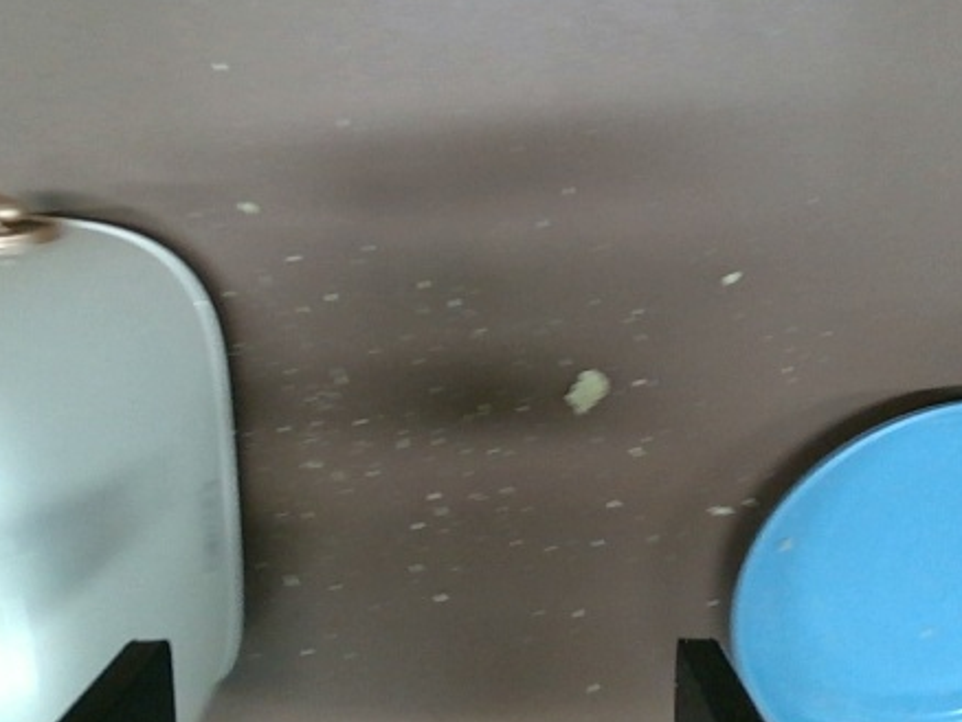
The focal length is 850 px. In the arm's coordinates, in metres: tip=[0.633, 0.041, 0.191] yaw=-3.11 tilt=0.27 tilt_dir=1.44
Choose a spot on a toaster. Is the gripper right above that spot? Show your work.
Toaster: pixel (7, 497)
Spot straight below the gripper: (478, 318)
Offset right in the image ≈ -0.112 m
Offset up in the image ≈ 0.006 m (measured in the arm's xy plane; from this camera angle, the point appears below the landing spot)
Image right, in the arm's axes = (cos(yaw), sin(yaw)) = (cos(-3.11), sin(-3.11)) = (-1.000, -0.032)
Image up, in the arm's axes = (-sin(yaw), cos(yaw)) = (0.032, -1.000)
Move = offset right × image right + offset up × image up = -0.112 × (-1.000, -0.032) + 0.006 × (0.032, -1.000) = (0.112, -0.002) m
Goal = tip + move = (0.633, 0.041) + (0.112, -0.002) = (0.745, 0.039) m
Length of the move = √(0.112² + (-0.002)²) = 0.112 m
Lined up (within 0.02 m)? 0.112 ≥ 0.02, so no
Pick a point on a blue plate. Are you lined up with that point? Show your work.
Blue plate: pixel (954, 602)
Spot straight below the gripper: (478, 318)
Offset right in the image ≈ 0.214 m
Offset up in the image ≈ -0.136 m
Image right, in the arm's axes = (cos(yaw), sin(yaw)) = (cos(-3.11), sin(-3.11)) = (-1.000, -0.032)
Image up, in the arm's axes = (-sin(yaw), cos(yaw)) = (0.032, -1.000)
Move = offset right × image right + offset up × image up = 0.214 × (-1.000, -0.032) + (-0.136) × (0.032, -1.000) = (-0.218, 0.129) m
Goal = tip + move = (0.633, 0.041) + (-0.218, 0.129) = (0.415, 0.170) m
Length of the move = √((-0.218)² + 0.129²) = 0.253 m
Lined up (within 0.02 m)? 0.253 ≥ 0.02, so no
